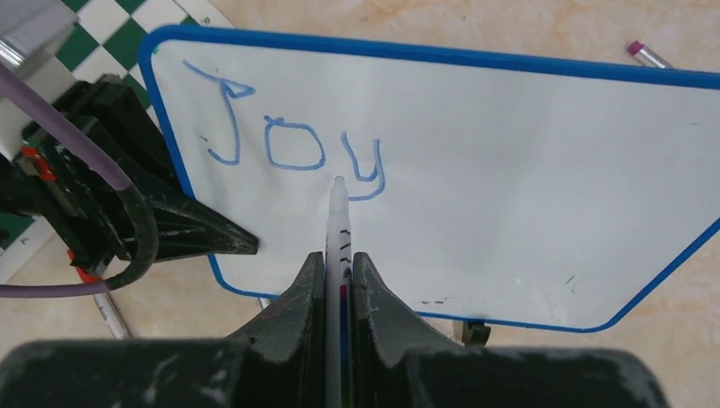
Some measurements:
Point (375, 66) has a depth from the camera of 16.9 centimeters.
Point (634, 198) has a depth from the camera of 21.0 centimeters.
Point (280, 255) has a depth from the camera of 27.3 centimeters.
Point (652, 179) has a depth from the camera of 20.0 centimeters.
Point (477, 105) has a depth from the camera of 17.8 centimeters.
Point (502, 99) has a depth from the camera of 17.5 centimeters.
